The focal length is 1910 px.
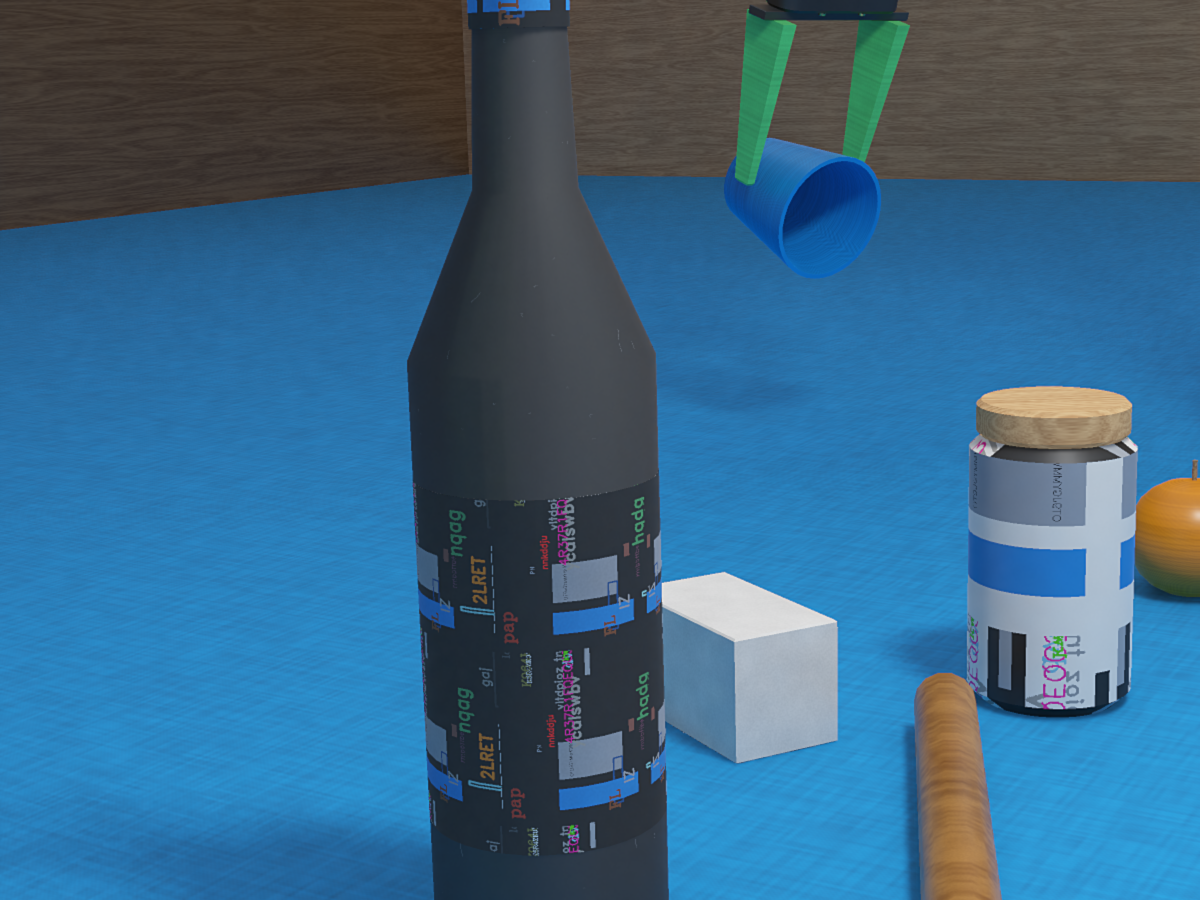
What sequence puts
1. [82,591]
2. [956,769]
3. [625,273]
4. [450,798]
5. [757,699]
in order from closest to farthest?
[450,798], [956,769], [757,699], [82,591], [625,273]

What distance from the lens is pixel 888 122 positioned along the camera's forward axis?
388.9cm

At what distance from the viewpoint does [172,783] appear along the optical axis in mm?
749

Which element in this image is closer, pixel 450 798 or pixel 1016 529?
pixel 450 798

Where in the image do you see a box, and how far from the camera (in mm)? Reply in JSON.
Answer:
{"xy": [747, 668], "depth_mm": 745}

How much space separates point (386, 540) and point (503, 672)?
55.9cm

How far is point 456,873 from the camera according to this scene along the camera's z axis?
589mm

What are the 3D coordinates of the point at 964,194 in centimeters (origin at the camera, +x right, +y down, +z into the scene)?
(66.2, -46.4, 346.3)

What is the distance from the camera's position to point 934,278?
7.412 feet

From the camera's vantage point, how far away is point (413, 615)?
0.964m

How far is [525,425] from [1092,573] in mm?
322

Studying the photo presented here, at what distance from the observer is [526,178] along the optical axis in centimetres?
55.5

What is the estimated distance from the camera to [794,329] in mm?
1889

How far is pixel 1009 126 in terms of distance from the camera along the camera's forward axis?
3.757 m

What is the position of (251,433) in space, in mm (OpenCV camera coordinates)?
(-264, -13, 1446)

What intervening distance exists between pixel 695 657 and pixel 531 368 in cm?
25.5

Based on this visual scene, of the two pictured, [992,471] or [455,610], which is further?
[992,471]

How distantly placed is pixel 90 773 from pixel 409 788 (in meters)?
0.133
